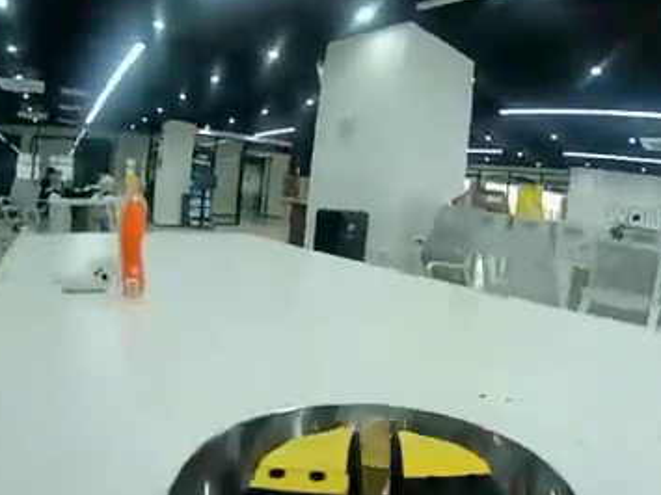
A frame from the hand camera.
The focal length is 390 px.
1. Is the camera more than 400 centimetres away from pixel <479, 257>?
No
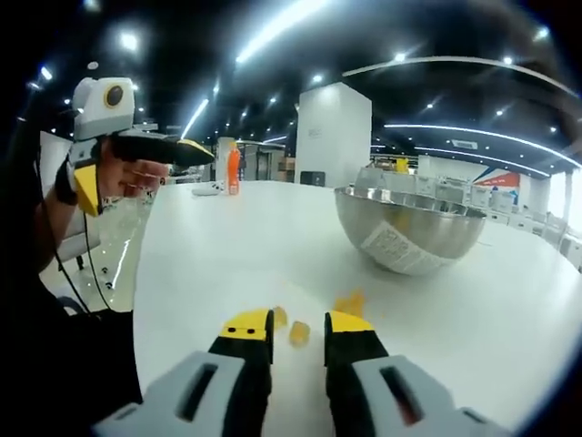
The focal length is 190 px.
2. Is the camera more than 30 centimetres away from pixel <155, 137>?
No
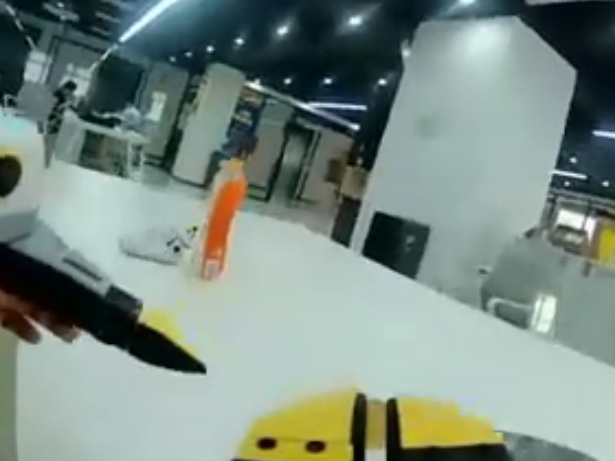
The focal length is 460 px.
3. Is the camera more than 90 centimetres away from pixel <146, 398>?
No
